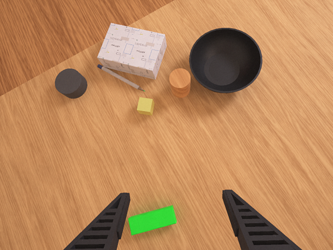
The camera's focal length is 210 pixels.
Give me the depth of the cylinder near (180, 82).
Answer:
The depth is 36.1 cm.
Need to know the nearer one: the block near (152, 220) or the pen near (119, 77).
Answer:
The nearer one is the block.
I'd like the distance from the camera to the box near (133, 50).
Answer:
Roughly 39.5 cm from the viewpoint.
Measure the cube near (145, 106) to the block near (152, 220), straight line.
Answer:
Best guess: 19.3 cm.
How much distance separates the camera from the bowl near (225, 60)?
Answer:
It's 41.0 cm away.
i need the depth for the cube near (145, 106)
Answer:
Estimated at 38.3 cm.
